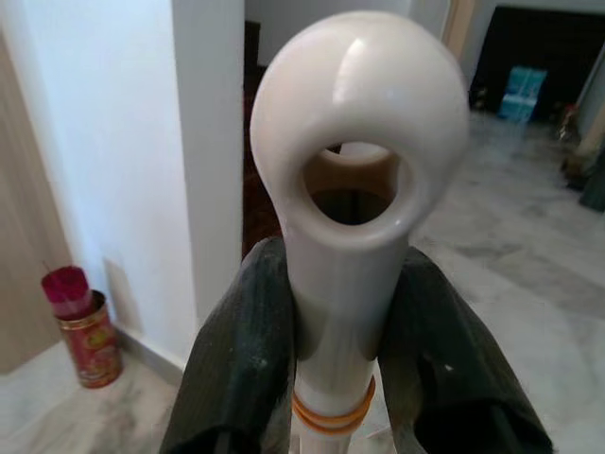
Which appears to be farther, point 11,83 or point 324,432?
point 11,83

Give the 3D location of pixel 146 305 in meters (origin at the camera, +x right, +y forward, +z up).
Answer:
(-0.345, 0.828, -0.171)

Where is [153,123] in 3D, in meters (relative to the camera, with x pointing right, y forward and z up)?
(-0.224, 0.562, 0.149)

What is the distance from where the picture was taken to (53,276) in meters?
0.766

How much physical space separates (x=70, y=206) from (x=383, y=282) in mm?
918

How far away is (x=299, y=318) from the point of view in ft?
0.242

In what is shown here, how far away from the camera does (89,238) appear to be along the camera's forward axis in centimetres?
83.9

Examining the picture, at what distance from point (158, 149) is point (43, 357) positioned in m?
0.700

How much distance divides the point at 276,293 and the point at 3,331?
1055 mm

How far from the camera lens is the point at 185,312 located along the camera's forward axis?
75.9 cm

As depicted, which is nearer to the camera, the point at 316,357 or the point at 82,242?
the point at 316,357

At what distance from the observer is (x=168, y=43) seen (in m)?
0.481

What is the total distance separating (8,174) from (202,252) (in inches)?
17.15

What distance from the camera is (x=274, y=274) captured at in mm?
69

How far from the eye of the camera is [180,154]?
56.3 centimetres

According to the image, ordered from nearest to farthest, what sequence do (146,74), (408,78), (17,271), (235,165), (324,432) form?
(408,78), (324,432), (146,74), (235,165), (17,271)

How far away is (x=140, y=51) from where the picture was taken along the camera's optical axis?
512mm

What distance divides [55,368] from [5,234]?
34.5 centimetres

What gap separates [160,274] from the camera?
2.449ft

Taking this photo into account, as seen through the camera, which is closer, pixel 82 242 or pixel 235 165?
pixel 235 165

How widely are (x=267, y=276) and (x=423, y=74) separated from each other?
0.142ft

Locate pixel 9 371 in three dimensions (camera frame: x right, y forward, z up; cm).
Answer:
(-69.1, 89.4, -33.9)

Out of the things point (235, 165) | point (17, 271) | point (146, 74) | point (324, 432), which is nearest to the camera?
point (324, 432)
